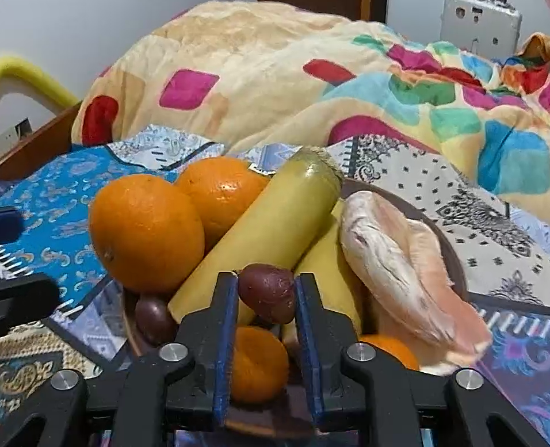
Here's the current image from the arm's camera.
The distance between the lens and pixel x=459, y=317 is 14.8 cm.
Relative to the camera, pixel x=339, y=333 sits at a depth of 8.9 cm.
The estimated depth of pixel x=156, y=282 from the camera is 15.9 cm.
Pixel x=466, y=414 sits 5.7 cm from the camera.
